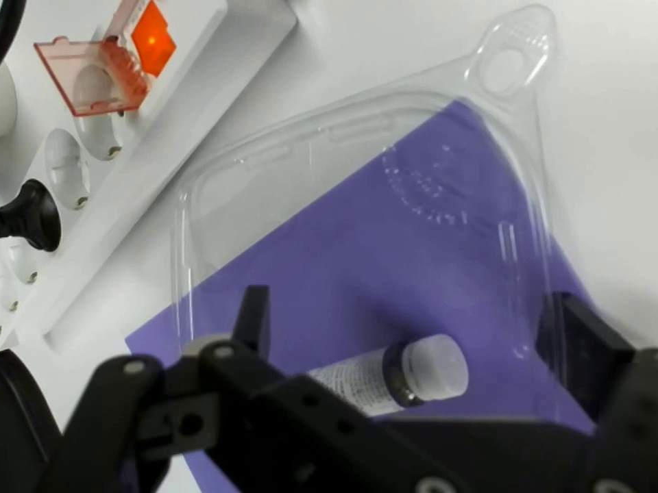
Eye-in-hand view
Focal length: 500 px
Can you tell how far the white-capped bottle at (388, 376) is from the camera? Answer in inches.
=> The depth is 7.1 in.
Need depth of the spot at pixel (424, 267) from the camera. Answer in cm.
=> It's roughly 19.2 cm from the lens.
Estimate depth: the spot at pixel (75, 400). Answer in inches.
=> 15.5 in.
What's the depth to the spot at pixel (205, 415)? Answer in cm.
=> Somewhere near 11.3 cm.
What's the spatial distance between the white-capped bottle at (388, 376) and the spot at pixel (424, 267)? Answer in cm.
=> 4.3 cm or so.
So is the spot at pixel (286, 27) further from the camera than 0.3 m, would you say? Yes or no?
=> no
